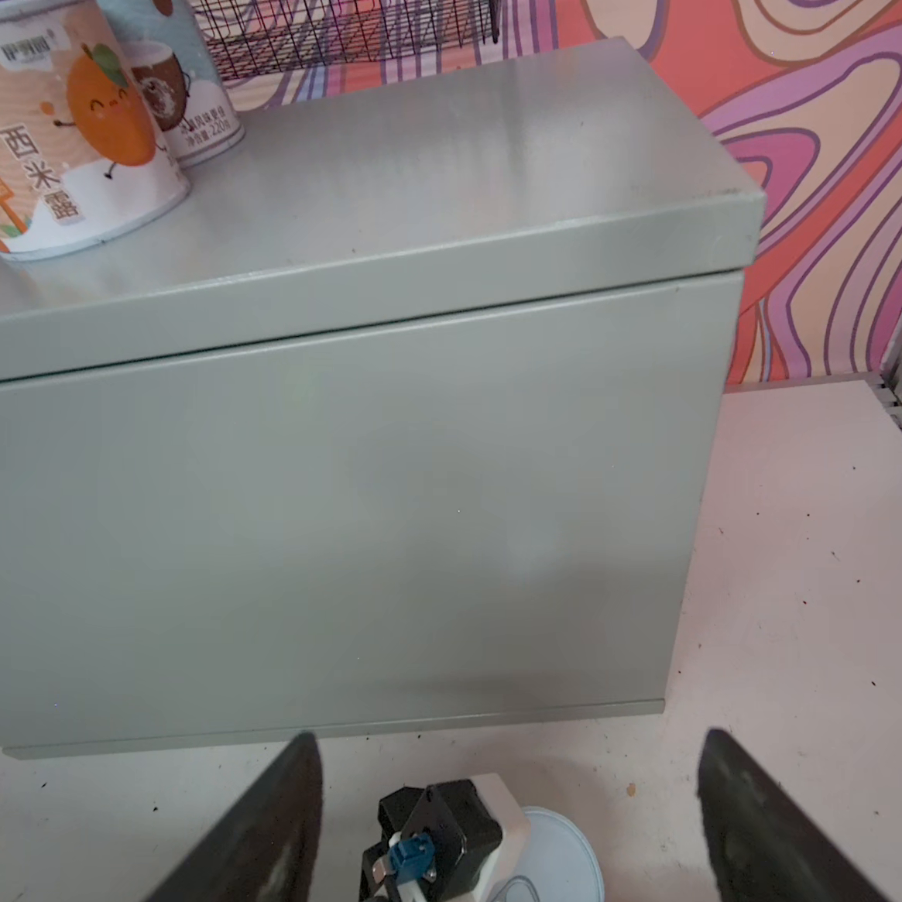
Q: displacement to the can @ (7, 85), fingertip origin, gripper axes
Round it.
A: 0.15m left, 0.11m up and 0.13m forward from the fingertips.
